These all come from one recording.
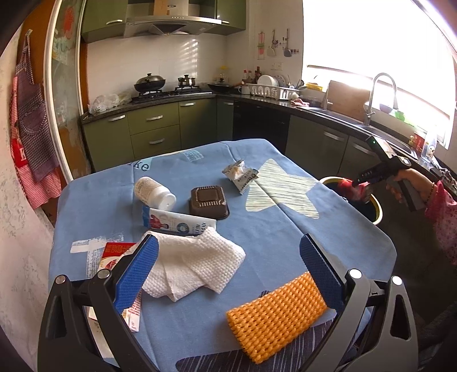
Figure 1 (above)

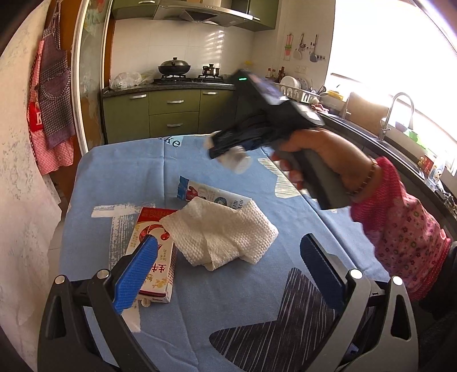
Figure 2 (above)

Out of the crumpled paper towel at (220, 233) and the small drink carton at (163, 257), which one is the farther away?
The crumpled paper towel
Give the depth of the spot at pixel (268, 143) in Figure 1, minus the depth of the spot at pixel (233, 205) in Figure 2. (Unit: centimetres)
26.3 cm
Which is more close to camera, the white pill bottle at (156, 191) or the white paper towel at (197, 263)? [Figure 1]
The white paper towel
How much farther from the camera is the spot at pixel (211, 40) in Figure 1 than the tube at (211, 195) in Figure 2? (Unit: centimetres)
131.9 cm
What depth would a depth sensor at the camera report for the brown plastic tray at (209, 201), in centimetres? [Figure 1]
28.6 cm
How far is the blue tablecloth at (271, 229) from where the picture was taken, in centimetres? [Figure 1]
27.2 cm
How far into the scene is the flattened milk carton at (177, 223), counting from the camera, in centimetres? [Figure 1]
25.1 cm
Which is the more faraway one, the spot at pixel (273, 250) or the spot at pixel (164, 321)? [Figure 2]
The spot at pixel (273, 250)
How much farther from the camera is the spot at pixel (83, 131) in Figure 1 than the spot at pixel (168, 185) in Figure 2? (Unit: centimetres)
70.5 cm
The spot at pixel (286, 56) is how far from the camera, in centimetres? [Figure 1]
126.0 cm
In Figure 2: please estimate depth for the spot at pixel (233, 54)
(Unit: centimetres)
169.2 cm
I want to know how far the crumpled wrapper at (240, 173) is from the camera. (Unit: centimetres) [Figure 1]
36.7 cm
